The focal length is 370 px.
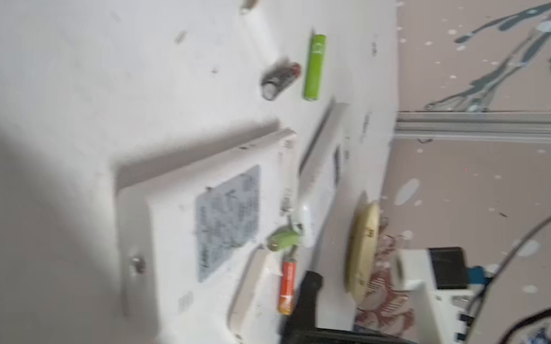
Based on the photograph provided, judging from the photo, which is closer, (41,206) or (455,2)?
(41,206)

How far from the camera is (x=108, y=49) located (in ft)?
0.364

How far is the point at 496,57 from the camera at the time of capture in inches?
29.75

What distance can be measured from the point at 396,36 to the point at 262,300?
1.856 ft

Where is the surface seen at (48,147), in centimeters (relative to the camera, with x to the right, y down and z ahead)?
(-6.3, -0.7, 9.2)

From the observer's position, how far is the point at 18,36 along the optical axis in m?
0.082

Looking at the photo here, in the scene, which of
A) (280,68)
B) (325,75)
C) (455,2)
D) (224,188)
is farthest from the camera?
(455,2)

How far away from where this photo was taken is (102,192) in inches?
4.46

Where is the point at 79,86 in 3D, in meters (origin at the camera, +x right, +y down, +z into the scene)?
(-0.058, -0.024, 0.101)

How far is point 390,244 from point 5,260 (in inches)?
31.77

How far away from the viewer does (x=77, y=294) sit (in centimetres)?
10.6

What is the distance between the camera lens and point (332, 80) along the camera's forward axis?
1.227 feet

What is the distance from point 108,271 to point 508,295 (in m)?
0.773

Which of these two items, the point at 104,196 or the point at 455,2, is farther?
the point at 455,2

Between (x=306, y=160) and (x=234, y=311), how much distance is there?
14.8 cm

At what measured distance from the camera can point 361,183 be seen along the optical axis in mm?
592

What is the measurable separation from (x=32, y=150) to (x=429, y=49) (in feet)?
2.509

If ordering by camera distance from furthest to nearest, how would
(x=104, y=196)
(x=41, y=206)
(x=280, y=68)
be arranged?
(x=280, y=68)
(x=104, y=196)
(x=41, y=206)

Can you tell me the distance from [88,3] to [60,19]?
1.2cm

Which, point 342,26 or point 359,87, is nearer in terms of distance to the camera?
point 342,26

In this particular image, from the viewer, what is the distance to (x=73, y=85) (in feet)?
0.323

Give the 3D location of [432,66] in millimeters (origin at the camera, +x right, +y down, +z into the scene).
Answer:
(266, -174, 791)

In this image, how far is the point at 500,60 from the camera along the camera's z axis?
760mm
